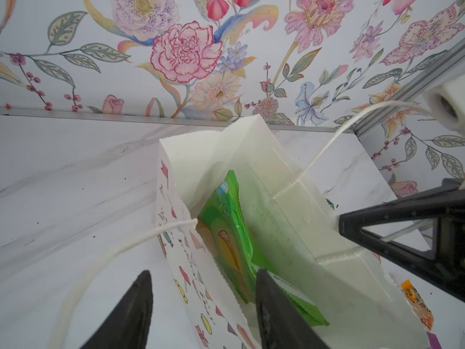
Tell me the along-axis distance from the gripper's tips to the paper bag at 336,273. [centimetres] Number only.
6.4

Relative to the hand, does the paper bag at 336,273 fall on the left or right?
right

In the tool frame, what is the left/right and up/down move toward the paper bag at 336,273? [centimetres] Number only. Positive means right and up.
12.7, -8.0

